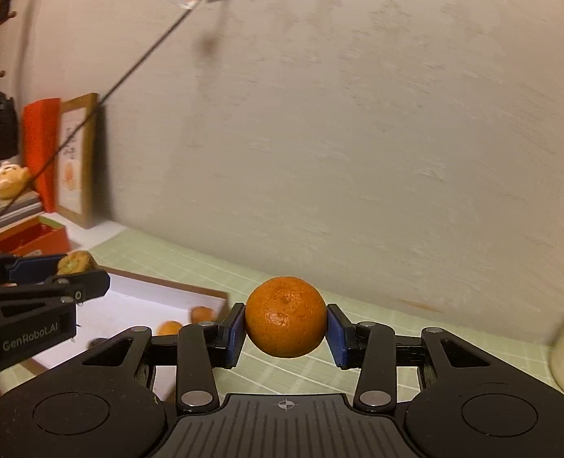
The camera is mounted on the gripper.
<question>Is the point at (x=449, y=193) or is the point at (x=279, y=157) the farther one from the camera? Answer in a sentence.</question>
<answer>Given the point at (x=449, y=193) and the point at (x=279, y=157), the farther one from the lens is the point at (x=279, y=157).</answer>
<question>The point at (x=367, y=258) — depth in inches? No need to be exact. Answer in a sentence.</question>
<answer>The depth of the point at (x=367, y=258) is 18 inches.</answer>
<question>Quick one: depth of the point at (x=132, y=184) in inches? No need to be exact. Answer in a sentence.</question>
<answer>The point at (x=132, y=184) is at a depth of 27 inches.</answer>
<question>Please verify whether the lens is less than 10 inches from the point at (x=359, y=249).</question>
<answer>no</answer>
